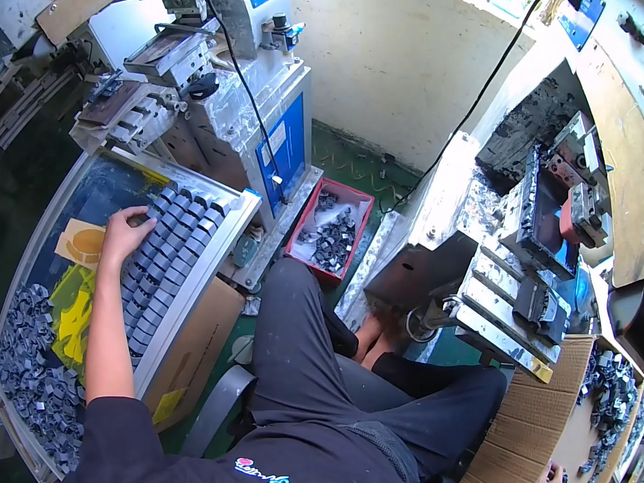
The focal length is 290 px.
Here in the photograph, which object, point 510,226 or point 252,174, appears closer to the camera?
point 510,226

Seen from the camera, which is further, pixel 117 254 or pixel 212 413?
pixel 212 413

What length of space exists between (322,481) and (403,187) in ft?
4.471

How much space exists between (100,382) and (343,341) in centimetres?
67.6

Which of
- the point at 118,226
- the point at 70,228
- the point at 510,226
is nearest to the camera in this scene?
the point at 510,226

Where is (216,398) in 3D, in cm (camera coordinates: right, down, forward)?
(-19.2, 29.4, 44.6)

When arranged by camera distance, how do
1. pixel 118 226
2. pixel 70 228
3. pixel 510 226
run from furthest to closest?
pixel 70 228 > pixel 118 226 > pixel 510 226

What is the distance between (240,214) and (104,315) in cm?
30.6

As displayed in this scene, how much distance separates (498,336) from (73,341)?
798 mm

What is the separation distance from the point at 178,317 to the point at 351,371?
41.0cm

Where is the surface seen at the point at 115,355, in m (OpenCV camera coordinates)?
(-0.294, 0.162, 0.306)

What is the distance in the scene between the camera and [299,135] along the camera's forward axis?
908 millimetres

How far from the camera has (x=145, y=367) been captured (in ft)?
1.354

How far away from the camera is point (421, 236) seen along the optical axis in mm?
538

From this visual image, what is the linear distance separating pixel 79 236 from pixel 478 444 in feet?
3.633

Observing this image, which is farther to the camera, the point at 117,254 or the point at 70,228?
the point at 70,228

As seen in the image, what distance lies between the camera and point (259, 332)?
1.926 ft

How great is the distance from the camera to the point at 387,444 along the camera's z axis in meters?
0.385

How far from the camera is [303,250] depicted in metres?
1.116

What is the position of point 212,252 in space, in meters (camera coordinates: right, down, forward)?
(-0.197, 0.019, 0.489)

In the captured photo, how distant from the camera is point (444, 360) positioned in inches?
42.01

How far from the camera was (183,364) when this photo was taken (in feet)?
2.213

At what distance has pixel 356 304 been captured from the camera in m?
1.041
